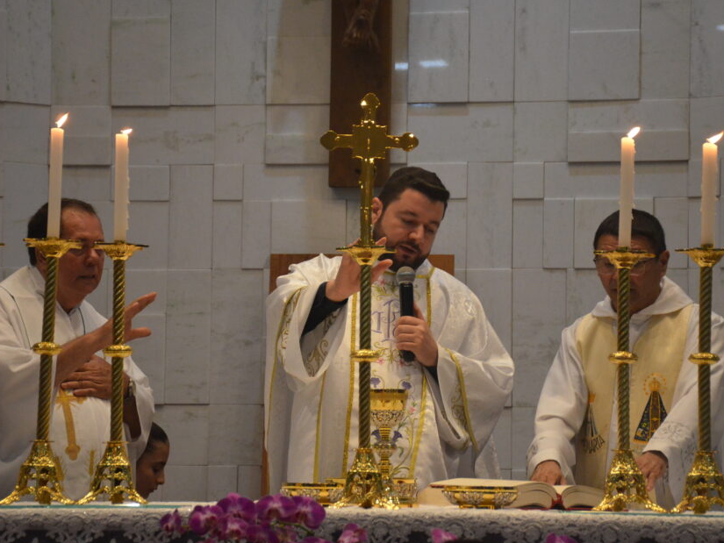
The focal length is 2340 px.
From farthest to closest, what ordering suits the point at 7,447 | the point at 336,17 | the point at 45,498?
the point at 336,17, the point at 7,447, the point at 45,498

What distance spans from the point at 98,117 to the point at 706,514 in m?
8.21

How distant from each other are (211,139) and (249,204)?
1.55ft

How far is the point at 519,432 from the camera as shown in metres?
13.4

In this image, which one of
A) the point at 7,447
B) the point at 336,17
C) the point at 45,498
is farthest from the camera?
the point at 336,17

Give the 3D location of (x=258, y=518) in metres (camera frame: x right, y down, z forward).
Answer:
(-0.21, 0.50, 4.77)

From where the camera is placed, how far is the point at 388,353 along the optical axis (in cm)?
1006

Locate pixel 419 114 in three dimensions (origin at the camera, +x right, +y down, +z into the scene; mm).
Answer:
(342, -928, 13829)

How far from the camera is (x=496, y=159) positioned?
13761 mm

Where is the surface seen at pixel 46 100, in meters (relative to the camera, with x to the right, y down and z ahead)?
(-1.88, -1.02, 13.92)

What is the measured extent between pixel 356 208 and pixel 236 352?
1.10 metres

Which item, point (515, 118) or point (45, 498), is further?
point (515, 118)

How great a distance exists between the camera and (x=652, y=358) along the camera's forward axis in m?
9.57

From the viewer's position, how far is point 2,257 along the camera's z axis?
532 inches

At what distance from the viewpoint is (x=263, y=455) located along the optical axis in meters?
13.4

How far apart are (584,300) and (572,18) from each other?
5.54 ft

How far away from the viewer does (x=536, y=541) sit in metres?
5.98

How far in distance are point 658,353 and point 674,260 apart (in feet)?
12.1

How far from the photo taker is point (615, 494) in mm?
6520

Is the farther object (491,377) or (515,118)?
(515,118)

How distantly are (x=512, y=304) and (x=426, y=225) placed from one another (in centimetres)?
361

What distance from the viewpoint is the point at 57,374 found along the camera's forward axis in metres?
8.10

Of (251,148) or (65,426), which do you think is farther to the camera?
(251,148)
